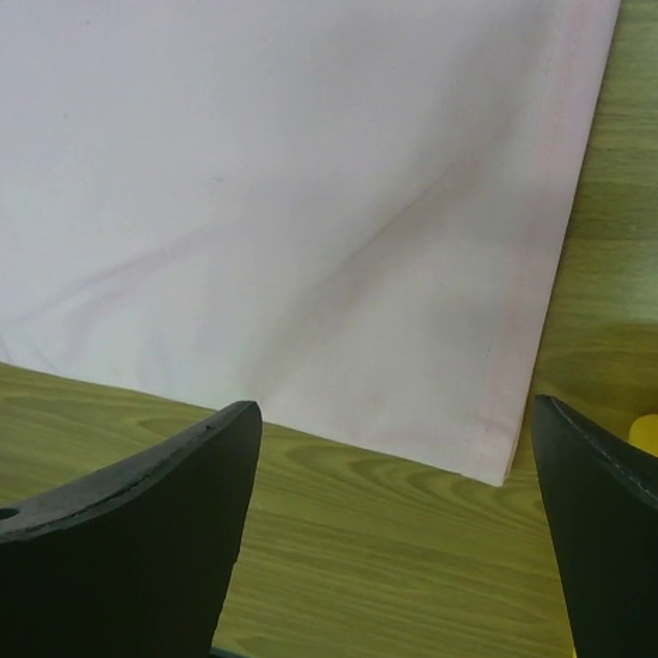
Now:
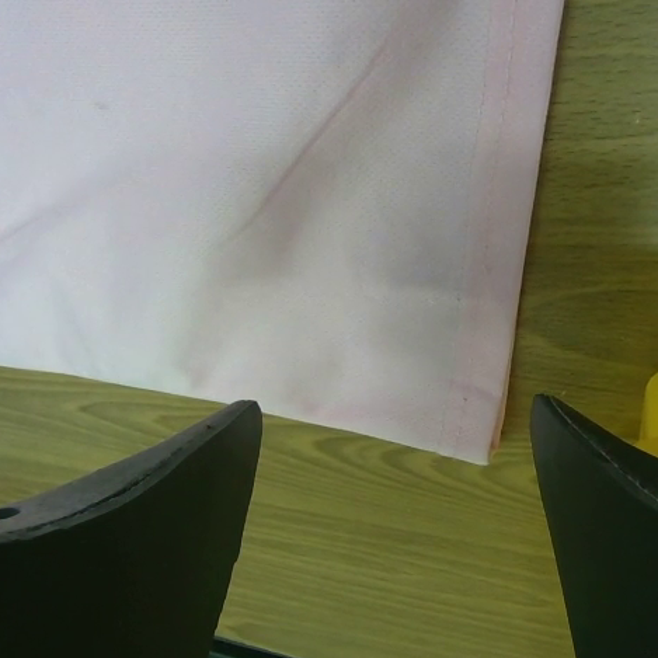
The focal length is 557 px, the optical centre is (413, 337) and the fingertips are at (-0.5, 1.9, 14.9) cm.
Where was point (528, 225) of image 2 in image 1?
[548, 297]
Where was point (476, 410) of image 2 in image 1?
[495, 441]
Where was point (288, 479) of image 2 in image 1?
[320, 495]
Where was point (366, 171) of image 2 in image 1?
[428, 250]
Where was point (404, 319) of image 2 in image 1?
[443, 364]
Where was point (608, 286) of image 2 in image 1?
[606, 348]
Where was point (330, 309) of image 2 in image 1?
[383, 352]
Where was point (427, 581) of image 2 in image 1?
[433, 596]
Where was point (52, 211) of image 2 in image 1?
[159, 255]
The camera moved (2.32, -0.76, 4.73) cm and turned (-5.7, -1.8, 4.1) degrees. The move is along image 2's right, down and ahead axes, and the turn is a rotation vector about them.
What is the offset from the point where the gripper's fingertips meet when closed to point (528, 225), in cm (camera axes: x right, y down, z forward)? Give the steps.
Same point in image 1: (548, 297)
Lens distortion: small
Without the rotation = (548, 297) rotated by (5.7, 1.8, -4.1) degrees = (563, 230)
Disparity in x = 563 − 528 = 35 px
Pixels from centre = 563 − 413 = 150 px
Depth = (focal length × move right − pixels from centre × move ahead) / disparity = (557 × 2.32 − 150 × 4.73) / 35 = (1292.24 − 709.5) / 35 = 582.74 / 35 = 16.6 cm
Right of the camera = (x − centre x) × depth / focal length = (528 − 413) × 16.6 / 557 = 3.4 cm
Down from the camera = (y − centre y) × depth / focal length = (225 − 337) × 16.6 / 557 = -3.3 cm
From the fingertips = (right, down, depth) − fingertips = (3.4, -3.3, 16.6) − (-0.5, 1.9, 14.9) = (3.9, -5.2, 1.7) cm
Would the fingertips close on that exact spot? no
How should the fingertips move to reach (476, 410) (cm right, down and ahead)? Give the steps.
Same point in image 1: (495, 441)
Lens distortion: small
Without the rotation = (495, 441) rotated by (5.7, 1.8, -4.1) degrees = (517, 378)
Disparity in x = 517 − 476 = 41 px
Pixels from centre = 517 − 413 = 104 px
Depth = (focal length × move right − pixels from centre × move ahead) / disparity = (557 × 2.32 − 104 × 4.73) / 41 = (1292.24 − 491.92) / 41 = 800.32 / 41 = 19.5 cm
Right of the camera = (x − centre x) × depth / focal length = (476 − 413) × 19.5 / 557 = 2.2 cm
Down from the camera = (y − centre y) × depth / focal length = (410 − 337) × 19.5 / 557 = 2.6 cm
From the fingertips = (right, down, depth) − fingertips = (2.2, 2.6, 19.5) − (-0.5, 1.9, 14.9) = (2.7, 0.7, 4.6) cm
Would the fingertips close on that exact spot? no
